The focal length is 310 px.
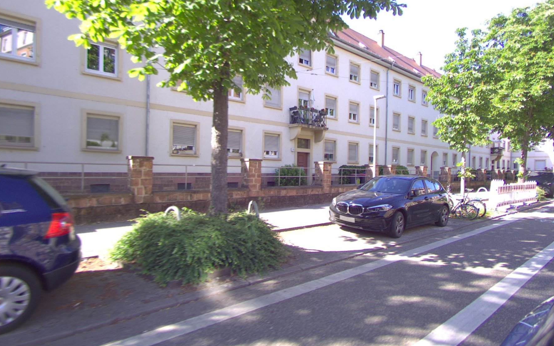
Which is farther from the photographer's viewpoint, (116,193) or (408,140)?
(408,140)

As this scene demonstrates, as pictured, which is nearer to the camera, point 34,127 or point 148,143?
point 34,127

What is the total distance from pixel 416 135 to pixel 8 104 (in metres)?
29.8

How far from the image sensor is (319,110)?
67.0 feet

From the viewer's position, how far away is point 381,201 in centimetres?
716

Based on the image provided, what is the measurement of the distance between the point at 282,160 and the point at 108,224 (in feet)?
41.6

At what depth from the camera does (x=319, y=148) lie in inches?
835

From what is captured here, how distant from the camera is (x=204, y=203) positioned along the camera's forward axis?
925 centimetres

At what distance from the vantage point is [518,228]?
8.48 m

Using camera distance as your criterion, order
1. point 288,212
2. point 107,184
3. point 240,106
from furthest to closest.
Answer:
point 240,106, point 107,184, point 288,212

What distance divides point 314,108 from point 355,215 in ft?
42.8

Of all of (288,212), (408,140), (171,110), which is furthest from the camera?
(408,140)

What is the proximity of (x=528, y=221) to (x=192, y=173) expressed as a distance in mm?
13480

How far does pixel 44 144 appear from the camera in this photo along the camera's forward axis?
38.2 feet

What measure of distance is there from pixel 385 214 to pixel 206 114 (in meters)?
11.3

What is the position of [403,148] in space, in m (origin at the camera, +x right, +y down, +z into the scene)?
(11.68, -2.19, 28.29)

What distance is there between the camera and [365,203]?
7.21 m

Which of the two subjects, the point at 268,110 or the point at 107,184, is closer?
the point at 107,184

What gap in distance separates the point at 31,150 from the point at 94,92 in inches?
120

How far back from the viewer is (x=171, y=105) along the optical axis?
14634 mm

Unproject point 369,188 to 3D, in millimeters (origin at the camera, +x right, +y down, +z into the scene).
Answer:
(2550, 418, 8457)

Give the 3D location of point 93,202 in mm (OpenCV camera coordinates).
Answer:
(-4379, 682, 7464)

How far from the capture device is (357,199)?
7.43 metres
